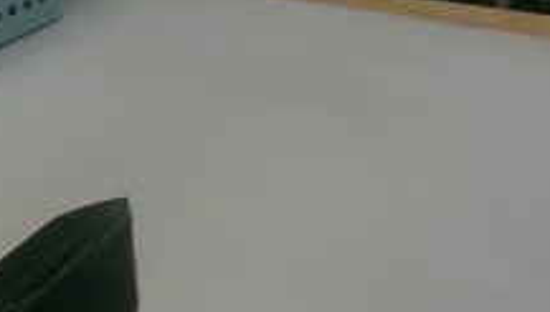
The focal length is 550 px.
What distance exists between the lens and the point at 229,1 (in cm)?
50.7

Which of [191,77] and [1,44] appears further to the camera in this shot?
[1,44]

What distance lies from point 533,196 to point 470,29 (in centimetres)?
20.4

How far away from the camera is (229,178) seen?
0.293m

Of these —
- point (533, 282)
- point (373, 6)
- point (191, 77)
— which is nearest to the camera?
point (533, 282)

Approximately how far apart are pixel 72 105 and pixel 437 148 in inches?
9.17

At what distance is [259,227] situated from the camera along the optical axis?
0.853ft

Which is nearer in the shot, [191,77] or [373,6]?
[191,77]

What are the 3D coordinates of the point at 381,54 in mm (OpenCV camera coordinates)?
(77, -72, 398)

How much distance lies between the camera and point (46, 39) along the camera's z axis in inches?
18.30

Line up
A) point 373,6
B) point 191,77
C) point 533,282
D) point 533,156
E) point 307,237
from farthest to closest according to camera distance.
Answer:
point 373,6, point 191,77, point 533,156, point 307,237, point 533,282

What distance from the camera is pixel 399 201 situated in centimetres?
26.6

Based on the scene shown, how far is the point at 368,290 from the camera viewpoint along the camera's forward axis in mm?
222

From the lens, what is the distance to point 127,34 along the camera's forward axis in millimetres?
460

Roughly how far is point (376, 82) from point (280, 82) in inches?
2.53

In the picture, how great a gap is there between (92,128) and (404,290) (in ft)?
0.713

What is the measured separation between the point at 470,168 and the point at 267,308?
0.134 metres

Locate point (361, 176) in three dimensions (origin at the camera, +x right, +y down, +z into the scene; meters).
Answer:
(0.045, 0.011, 0.285)

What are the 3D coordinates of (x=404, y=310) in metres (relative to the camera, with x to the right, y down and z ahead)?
(0.052, 0.062, 0.213)

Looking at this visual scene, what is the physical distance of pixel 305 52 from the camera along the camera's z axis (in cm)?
41.2

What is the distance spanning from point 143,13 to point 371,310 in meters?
0.369

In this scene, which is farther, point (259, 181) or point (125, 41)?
point (125, 41)

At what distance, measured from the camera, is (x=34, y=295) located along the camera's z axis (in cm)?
6.3
